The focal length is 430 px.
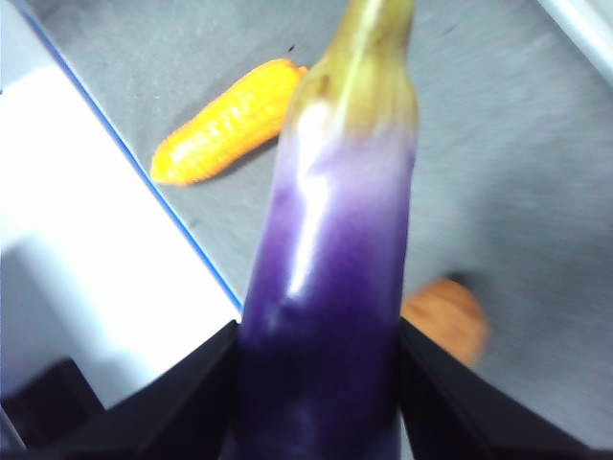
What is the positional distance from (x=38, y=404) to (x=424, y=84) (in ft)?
1.272

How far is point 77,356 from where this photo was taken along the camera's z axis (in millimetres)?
341

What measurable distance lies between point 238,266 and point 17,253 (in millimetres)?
184

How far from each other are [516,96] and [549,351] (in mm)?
183

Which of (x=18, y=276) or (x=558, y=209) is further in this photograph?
(x=18, y=276)

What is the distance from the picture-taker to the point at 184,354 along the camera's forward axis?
0.333 metres

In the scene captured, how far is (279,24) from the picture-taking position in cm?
33.8

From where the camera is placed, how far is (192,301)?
13.21 inches

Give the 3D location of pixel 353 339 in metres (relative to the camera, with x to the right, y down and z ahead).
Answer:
(0.008, 0.023, 0.088)

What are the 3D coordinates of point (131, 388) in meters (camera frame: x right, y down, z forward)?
(-0.141, 0.123, 0.335)

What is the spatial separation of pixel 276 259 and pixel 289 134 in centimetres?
2.9

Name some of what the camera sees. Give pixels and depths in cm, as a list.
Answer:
- desk (498, 144): 31.5 cm

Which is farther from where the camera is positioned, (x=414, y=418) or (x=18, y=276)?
(x=18, y=276)

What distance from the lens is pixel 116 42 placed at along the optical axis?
0.354 m

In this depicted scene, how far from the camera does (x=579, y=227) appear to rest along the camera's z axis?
0.307 meters

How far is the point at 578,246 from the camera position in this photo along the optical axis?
12.08 inches

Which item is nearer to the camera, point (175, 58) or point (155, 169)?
point (155, 169)

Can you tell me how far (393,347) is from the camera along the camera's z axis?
97mm
